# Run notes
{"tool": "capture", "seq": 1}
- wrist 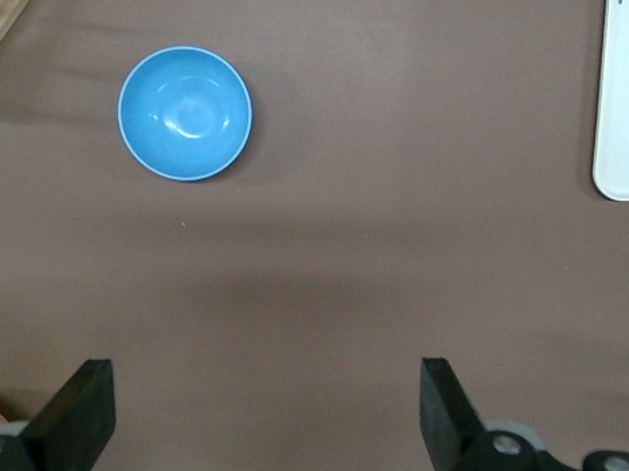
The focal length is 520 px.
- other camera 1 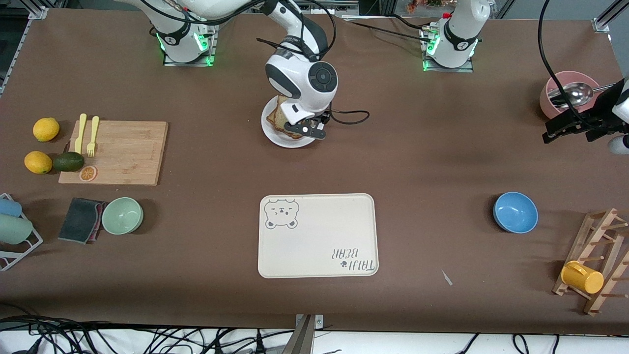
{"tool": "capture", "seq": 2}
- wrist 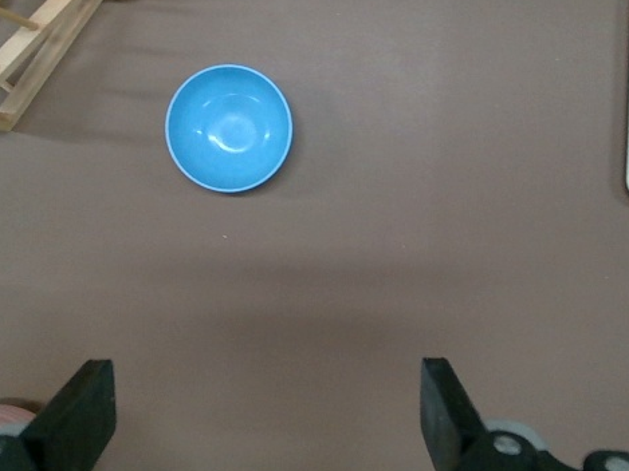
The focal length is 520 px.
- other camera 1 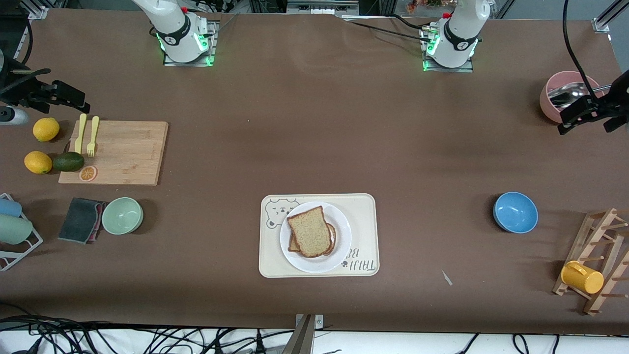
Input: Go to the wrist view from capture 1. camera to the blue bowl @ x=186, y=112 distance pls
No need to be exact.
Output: 560 mm
